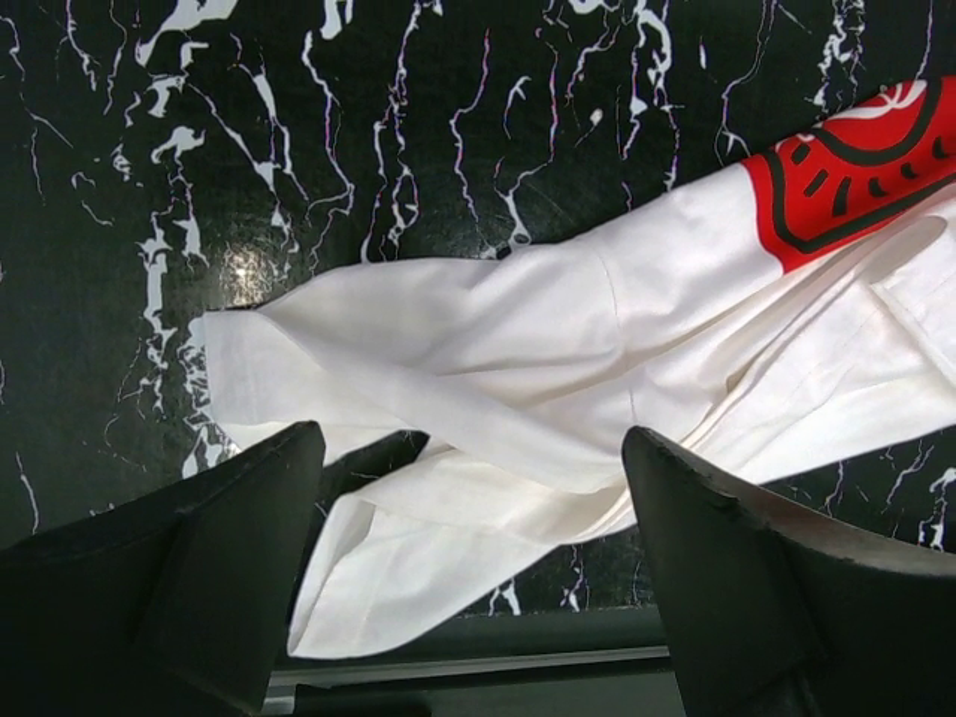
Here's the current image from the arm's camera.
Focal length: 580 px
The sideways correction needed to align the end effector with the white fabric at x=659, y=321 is 86mm right.
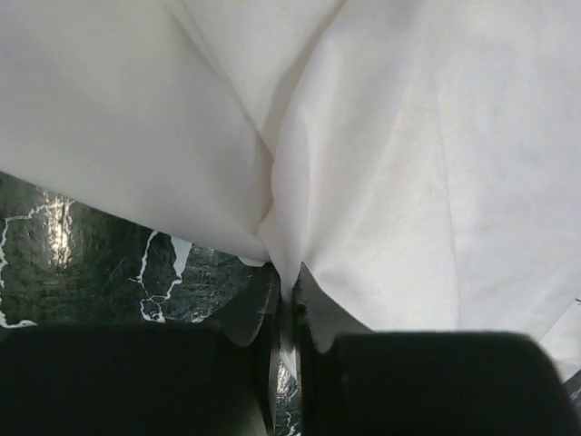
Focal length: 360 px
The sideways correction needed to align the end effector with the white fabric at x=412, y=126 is 55mm right.
